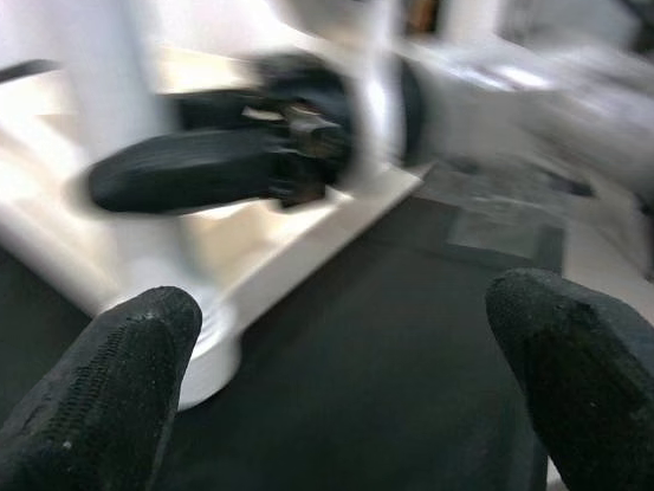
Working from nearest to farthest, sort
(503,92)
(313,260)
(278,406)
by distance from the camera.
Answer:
(503,92) < (278,406) < (313,260)

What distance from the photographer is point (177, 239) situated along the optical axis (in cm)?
20.3

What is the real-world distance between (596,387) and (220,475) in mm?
184

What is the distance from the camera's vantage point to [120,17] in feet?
0.484

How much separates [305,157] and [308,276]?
167mm

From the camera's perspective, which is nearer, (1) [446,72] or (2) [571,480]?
(2) [571,480]

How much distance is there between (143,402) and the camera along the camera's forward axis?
73 mm

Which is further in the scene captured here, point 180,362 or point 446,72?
point 446,72

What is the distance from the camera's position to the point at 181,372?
92 millimetres

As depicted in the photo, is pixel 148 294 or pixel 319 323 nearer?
pixel 148 294

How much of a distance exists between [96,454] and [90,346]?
0.017m

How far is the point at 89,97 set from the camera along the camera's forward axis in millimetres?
153

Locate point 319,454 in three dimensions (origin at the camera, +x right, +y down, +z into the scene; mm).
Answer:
(-4, 98, 222)

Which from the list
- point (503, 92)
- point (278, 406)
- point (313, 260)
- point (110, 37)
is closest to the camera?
point (110, 37)

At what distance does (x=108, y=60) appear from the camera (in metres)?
0.150

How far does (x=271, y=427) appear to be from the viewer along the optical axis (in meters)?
0.230

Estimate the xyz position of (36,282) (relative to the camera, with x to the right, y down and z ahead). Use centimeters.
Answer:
(-19.1, 2.4, 30.4)

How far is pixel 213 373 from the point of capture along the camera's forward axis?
236 millimetres

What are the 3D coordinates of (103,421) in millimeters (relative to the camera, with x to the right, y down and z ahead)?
(-30, 23, 62)

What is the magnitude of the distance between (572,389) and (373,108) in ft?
0.374

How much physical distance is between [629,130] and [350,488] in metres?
0.189

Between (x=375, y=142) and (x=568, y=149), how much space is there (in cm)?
9.5

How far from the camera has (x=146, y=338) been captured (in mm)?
75
